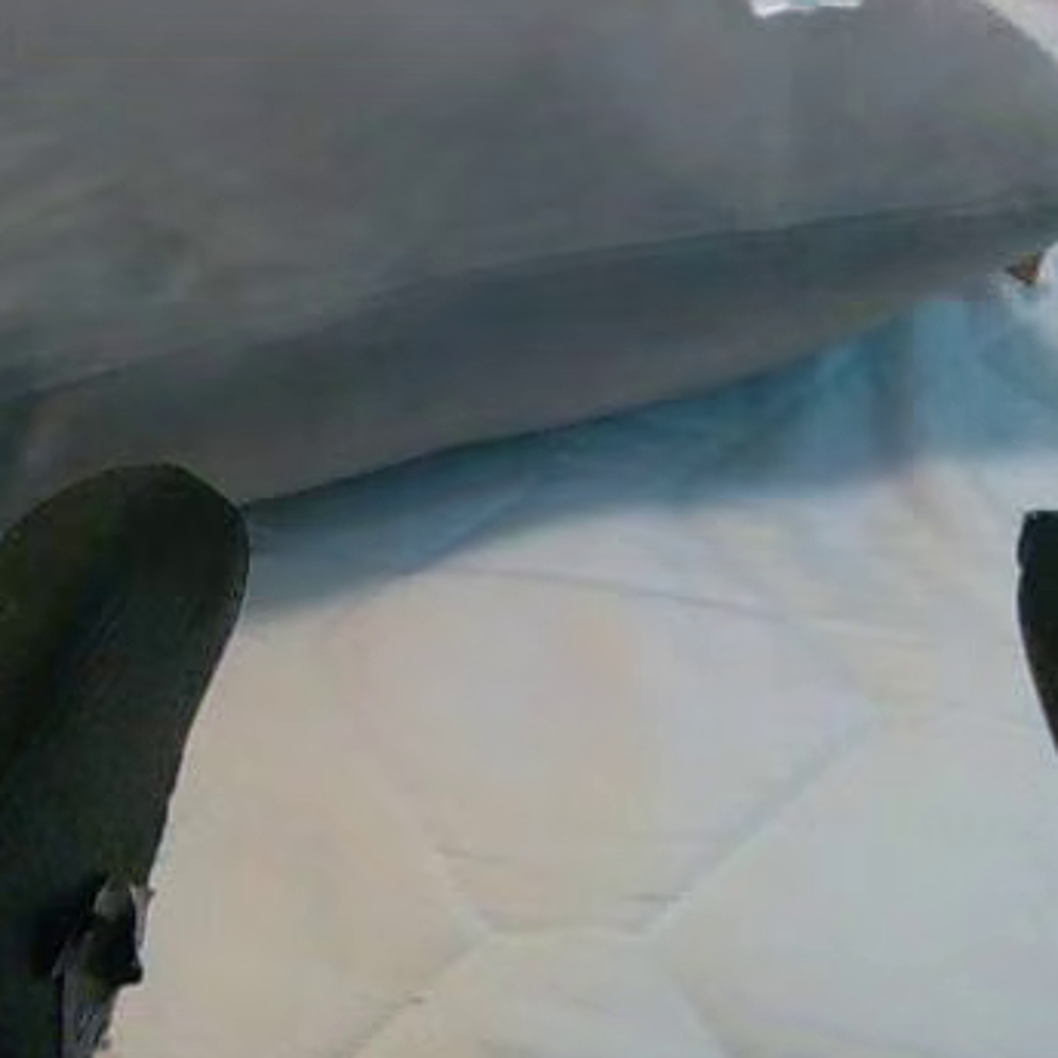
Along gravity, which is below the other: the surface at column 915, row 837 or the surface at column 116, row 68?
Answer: It's the surface at column 915, row 837.
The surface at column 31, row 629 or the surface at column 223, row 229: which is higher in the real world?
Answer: The surface at column 31, row 629 is higher.
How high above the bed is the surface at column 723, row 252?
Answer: Its height is 9.1 cm.
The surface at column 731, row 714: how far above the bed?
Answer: It's 0.0 cm up.
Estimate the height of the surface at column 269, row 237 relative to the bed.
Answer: It's 11.5 cm up.
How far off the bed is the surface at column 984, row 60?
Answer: Its height is 11.4 cm.
